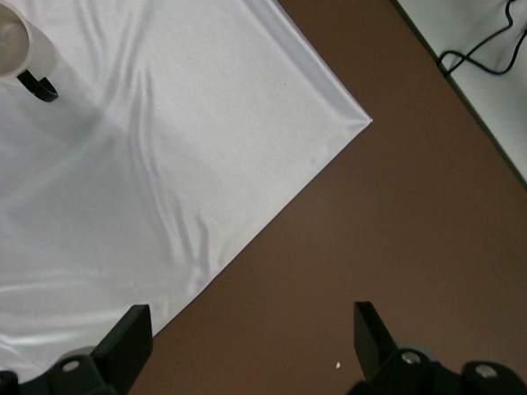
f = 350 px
To aim the arm at the cloth at pixel (198, 112), jog it 0.109 m left and 0.126 m up.
In the camera picture, the vertical way to aim at the white mug at pixel (34, 57) is up.
The side offset from the fingertips to the white mug at pixel (34, 57) works out to 0.282 m left.
The camera depth at the white mug at pixel (34, 57) is 0.417 m.
The remaining forward travel before the fingers are even with the cloth at pixel (198, 112) is 0.398 m.
